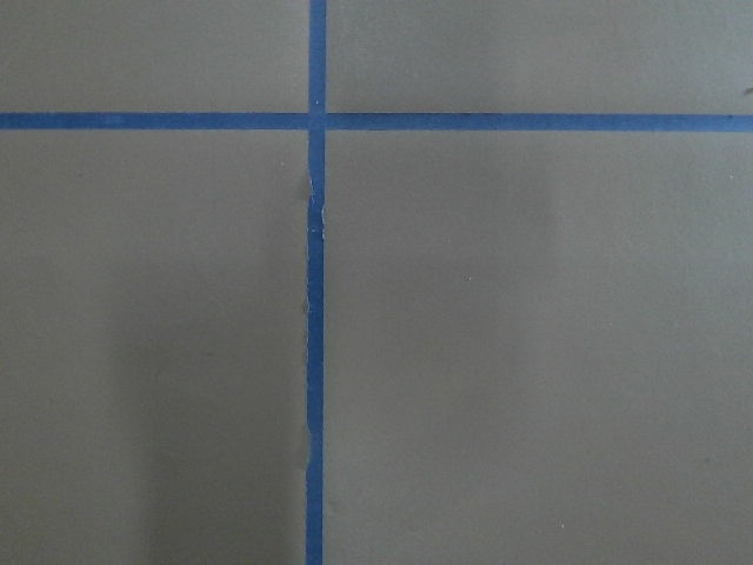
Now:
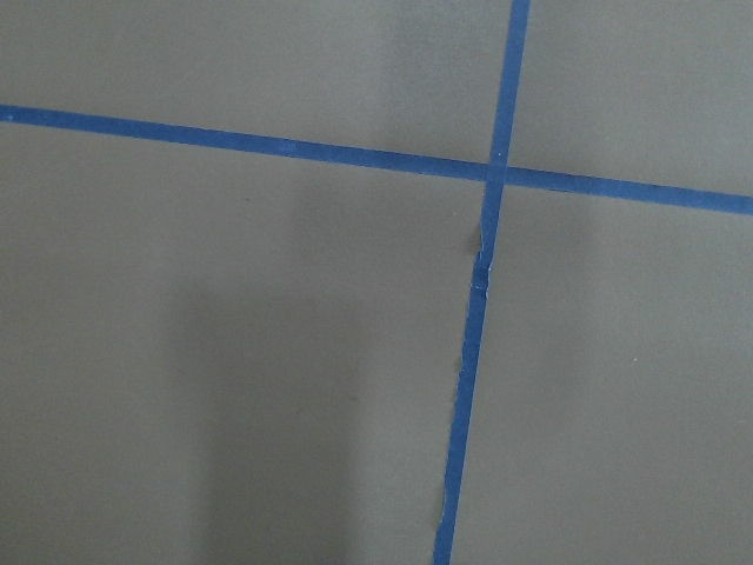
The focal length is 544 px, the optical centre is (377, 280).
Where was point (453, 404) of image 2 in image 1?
[305, 346]
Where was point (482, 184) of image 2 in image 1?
[305, 133]
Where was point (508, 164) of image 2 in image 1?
[327, 110]
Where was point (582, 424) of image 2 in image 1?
[430, 348]
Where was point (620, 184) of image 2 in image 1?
[434, 116]
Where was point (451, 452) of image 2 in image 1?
[309, 393]
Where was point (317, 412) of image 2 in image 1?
[175, 372]
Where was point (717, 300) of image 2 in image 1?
[538, 214]
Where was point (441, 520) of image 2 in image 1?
[309, 460]
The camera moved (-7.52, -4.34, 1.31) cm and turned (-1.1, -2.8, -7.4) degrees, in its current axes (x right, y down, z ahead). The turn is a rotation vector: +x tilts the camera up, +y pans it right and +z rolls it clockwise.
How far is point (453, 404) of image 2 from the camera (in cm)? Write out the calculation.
In image 1: (305, 346)
Lens distortion: small
Corrected for the turn = (305, 346) rotated by (1.1, 2.8, 7.4) degrees = (325, 327)
Disparity in x = 325 - 453 = -128 px
Pixels from centre = 325 - 377 = -52 px
Depth = (focal length * move right - pixels from centre * move ahead) / disparity = (544 * (-7.52) - (-52) * 1.31) / (-128) = (-4090.88 - (-68.12)) / (-128) = -4022.76 / (-128) = 31.4 cm
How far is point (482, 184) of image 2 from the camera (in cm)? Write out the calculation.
In image 1: (305, 133)
Lens distortion: small
Corrected for the turn = (305, 133) rotated by (1.1, 2.8, 7.4) degrees = (352, 116)
Disparity in x = 352 - 482 = -130 px
Pixels from centre = 352 - 377 = -25 px
Depth = (focal length * move right - pixels from centre * move ahead) / disparity = (544 * (-7.52) - (-25) * 1.31) / (-130) = (-4090.88 - (-32.75)) / (-130) = -4058.13 / (-130) = 31.2 cm
